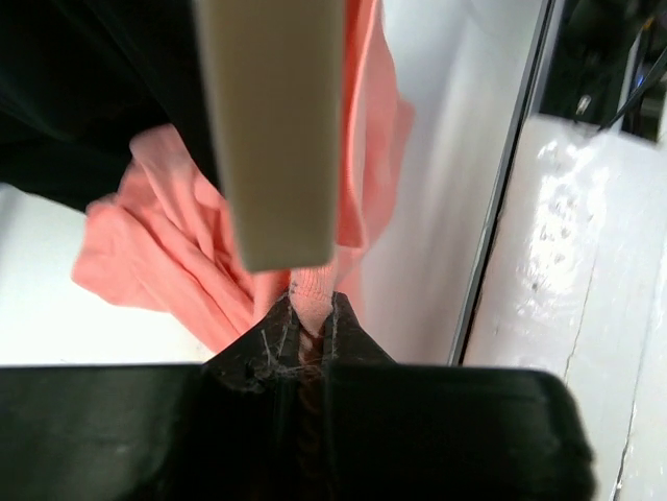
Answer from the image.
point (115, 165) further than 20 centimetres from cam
yes

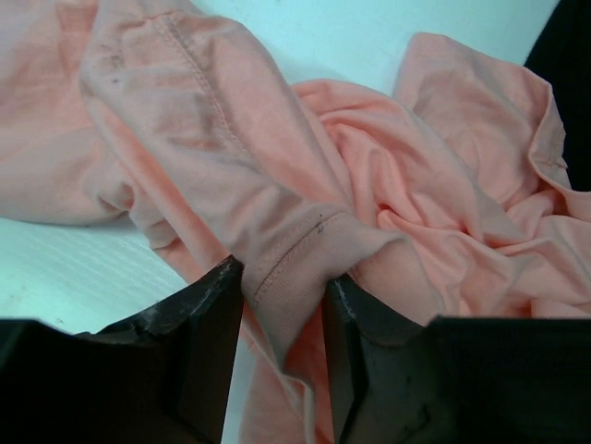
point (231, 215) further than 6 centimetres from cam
yes

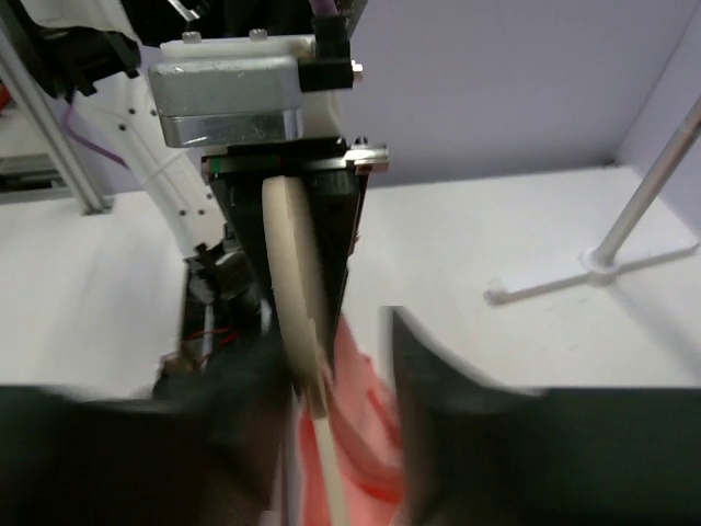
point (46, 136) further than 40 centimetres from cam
yes

